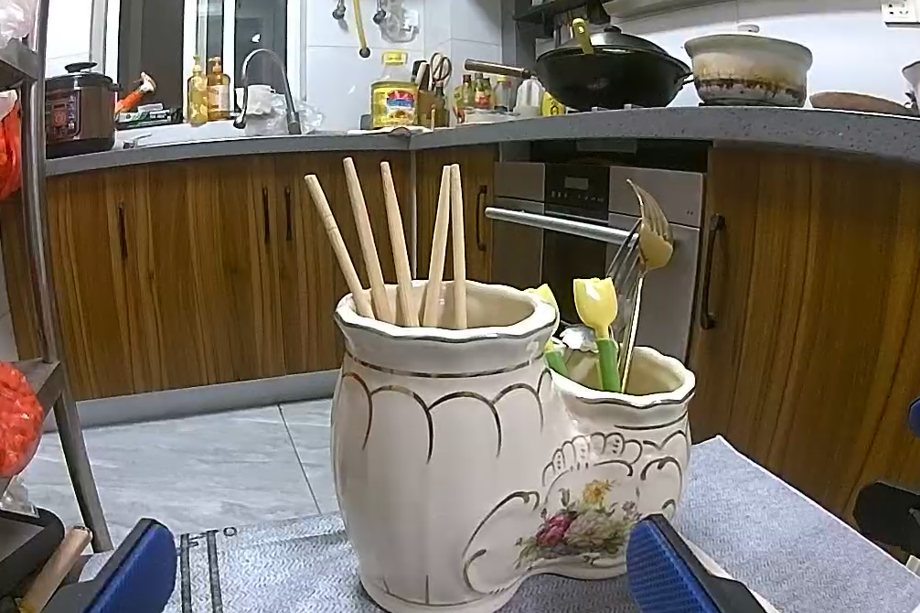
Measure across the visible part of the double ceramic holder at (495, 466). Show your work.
Physical size ≈ 13.5 cm
Edges: (513, 288), (513, 595)
Apparent size = 595 - 288 = 307 px
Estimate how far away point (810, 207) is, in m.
0.481
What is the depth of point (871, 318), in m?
0.428
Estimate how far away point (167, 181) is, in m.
1.359
